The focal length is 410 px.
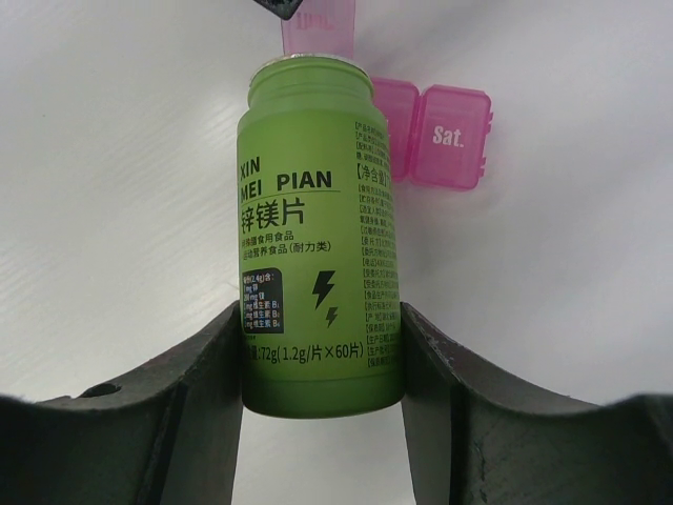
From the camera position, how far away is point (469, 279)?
186 millimetres

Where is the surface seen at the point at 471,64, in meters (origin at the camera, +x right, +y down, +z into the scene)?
(0.061, -0.086, 0.185)

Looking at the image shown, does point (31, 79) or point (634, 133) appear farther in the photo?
point (31, 79)

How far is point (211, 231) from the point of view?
0.197m

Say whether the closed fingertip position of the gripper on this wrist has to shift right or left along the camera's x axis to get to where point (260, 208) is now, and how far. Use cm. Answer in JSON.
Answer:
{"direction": "left", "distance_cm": 1.7}

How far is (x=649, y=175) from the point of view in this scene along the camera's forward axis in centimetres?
17.8

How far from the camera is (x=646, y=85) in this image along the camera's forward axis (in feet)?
0.585

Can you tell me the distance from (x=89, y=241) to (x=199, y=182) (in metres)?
0.063

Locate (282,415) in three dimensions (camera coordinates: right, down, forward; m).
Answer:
(-0.014, 0.041, 0.105)

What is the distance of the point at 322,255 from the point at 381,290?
0.065 ft

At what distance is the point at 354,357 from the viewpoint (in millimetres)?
106

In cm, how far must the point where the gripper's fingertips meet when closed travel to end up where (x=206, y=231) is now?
8.2

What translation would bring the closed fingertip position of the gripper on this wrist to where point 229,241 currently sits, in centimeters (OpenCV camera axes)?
(-4.7, -2.7, 4.7)

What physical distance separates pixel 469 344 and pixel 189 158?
157mm

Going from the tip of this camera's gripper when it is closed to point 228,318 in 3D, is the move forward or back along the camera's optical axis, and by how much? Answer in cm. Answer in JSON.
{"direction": "back", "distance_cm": 2.7}

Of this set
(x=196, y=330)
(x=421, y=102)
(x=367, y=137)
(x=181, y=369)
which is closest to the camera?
(x=181, y=369)

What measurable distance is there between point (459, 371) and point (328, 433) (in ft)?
0.412

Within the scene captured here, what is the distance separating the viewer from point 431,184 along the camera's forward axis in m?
0.167

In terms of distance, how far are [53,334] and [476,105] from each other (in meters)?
0.225

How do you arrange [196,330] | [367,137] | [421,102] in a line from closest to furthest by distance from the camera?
[367,137]
[421,102]
[196,330]

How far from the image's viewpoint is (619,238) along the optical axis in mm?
180

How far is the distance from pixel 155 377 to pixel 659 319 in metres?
0.203

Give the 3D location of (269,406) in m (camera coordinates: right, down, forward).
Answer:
(-0.017, 0.039, 0.107)

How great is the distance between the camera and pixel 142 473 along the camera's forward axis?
6.2 cm

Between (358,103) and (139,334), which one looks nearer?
(358,103)

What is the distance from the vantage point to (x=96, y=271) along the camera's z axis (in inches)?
7.96
